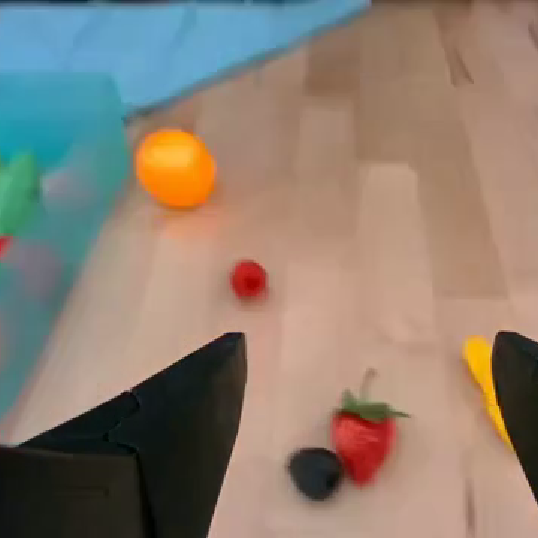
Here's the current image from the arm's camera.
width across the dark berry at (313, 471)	0.03 m.
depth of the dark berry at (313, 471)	0.23 m.
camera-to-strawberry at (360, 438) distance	0.23 m.
